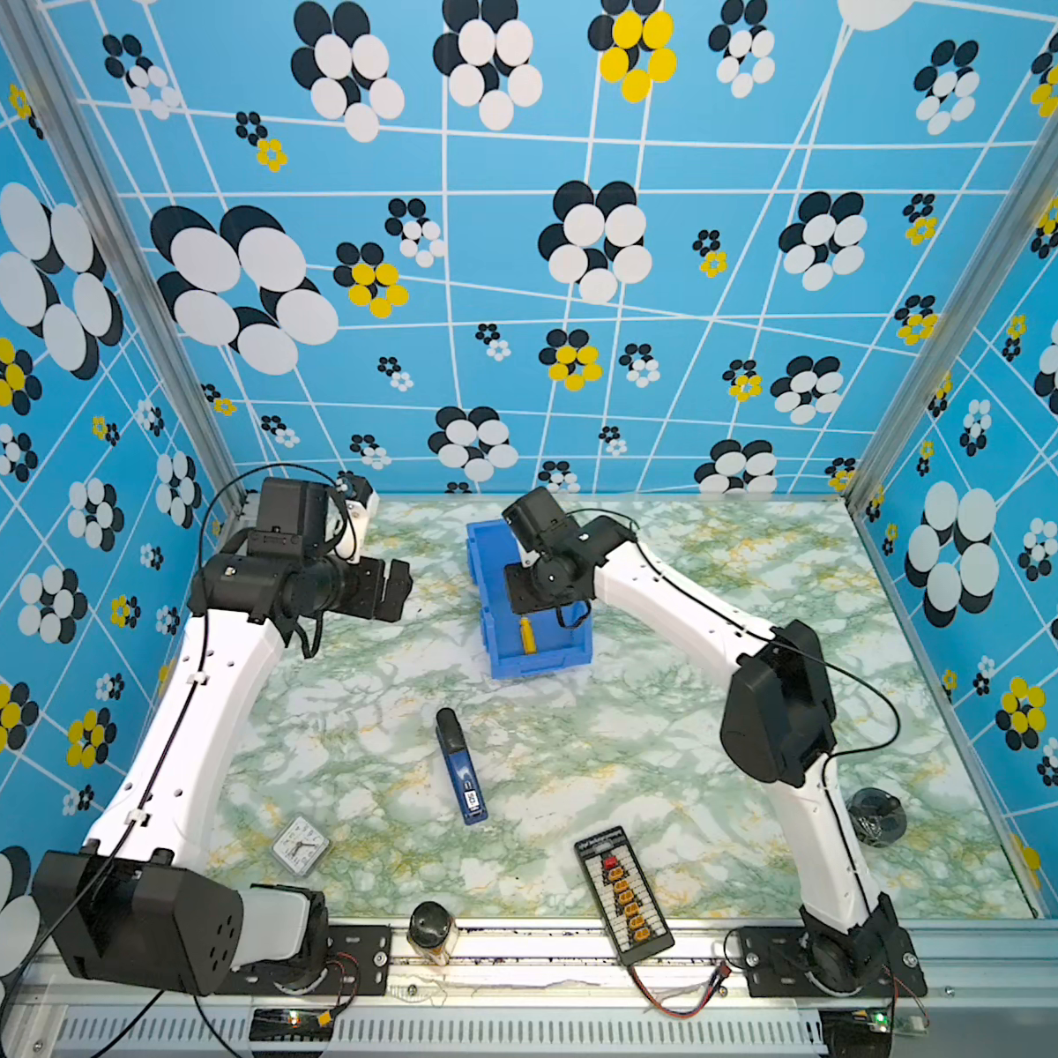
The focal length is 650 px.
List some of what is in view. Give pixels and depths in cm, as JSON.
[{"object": "aluminium corner frame post", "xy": [20, 23], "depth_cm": 69.0}, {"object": "small white square clock", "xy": [300, 845], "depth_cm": 81.5}, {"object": "aluminium front rail", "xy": [657, 987], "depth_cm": 73.5}, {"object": "red and black cable", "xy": [724, 971], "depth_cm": 73.8}, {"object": "small dark glass jar", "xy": [431, 927], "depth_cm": 67.8}]
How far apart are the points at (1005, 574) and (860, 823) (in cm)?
43.0
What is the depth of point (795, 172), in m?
0.836
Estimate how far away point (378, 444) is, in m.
1.186
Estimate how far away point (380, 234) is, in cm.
89.5
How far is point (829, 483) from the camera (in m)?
1.244
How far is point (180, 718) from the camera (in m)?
0.449
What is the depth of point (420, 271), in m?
0.934
